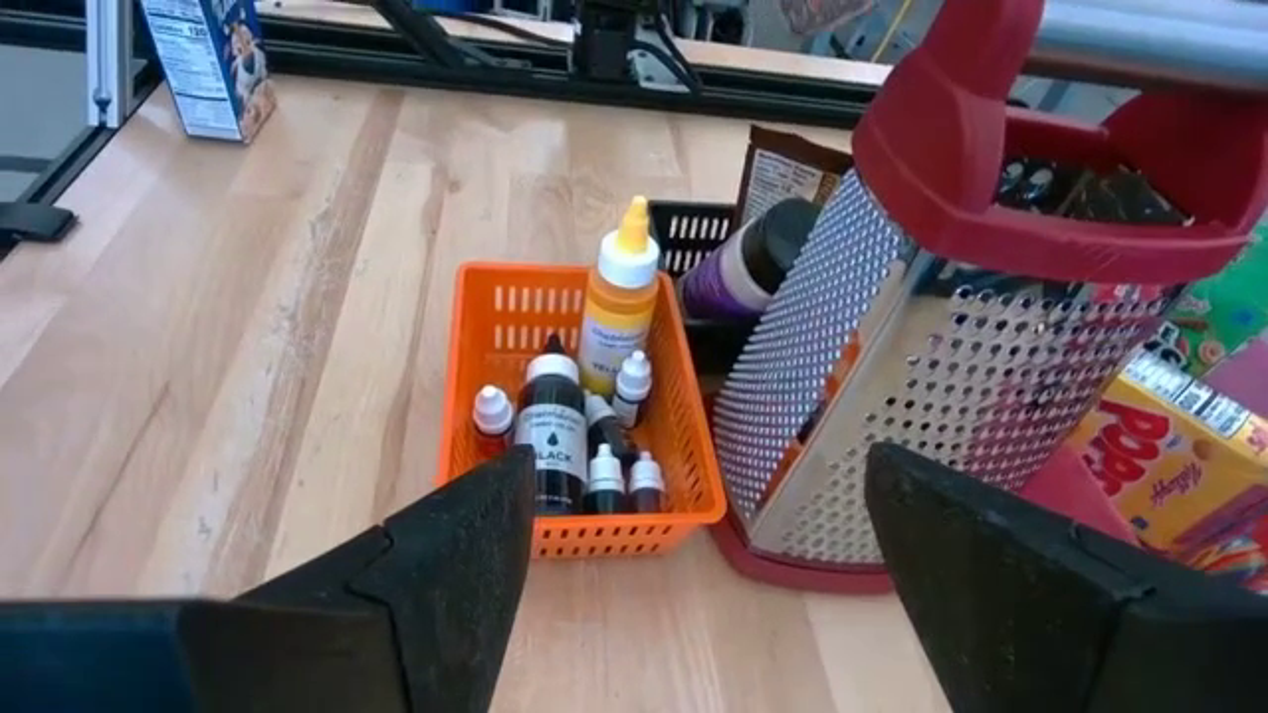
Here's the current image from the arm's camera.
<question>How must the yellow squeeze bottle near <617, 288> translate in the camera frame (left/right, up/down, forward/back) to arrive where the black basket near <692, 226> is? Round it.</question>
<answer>4 cm to the right, 5 cm up, 11 cm forward.</answer>
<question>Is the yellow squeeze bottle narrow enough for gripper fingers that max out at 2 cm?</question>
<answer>No.</answer>
